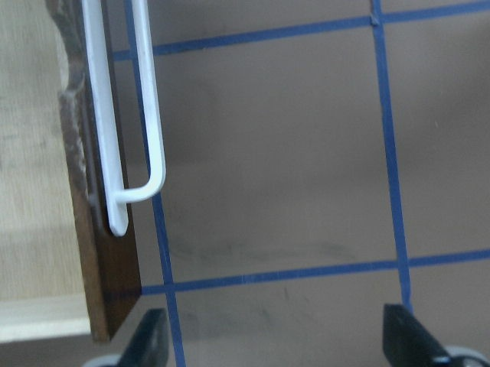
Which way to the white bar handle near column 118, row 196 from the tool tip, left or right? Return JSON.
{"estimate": "left"}
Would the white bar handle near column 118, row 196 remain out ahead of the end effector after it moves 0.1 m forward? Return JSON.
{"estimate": false}
